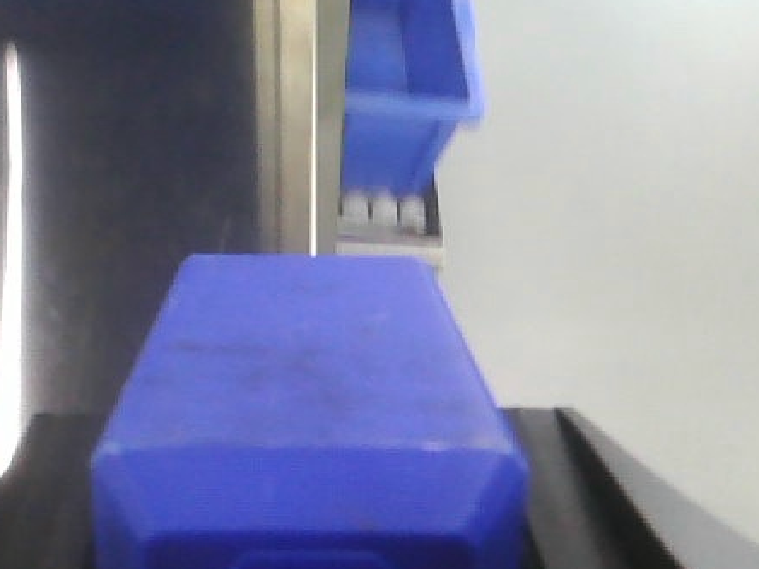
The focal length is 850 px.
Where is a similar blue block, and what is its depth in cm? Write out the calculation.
Location: (310, 472)
Edge pixels: (93, 466), (525, 466)
Size in the image = 525 - 93 = 432 px
Real size ~ 4.0 cm
Distance = focal length * real size / size in the image = 850 * 4.0 / 432 = 7.9 cm
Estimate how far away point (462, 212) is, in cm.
133.0
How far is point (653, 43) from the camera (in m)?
1.327
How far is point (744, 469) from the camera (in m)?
1.093
